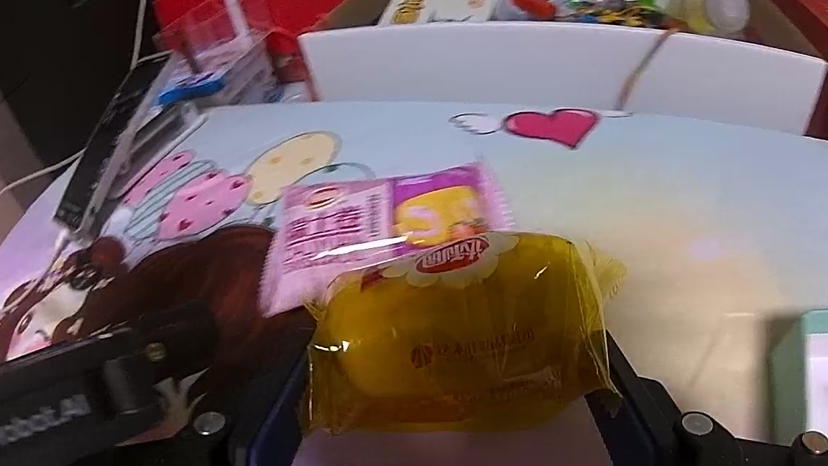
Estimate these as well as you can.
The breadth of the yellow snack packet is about 49 mm.
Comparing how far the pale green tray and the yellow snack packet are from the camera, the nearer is the yellow snack packet.
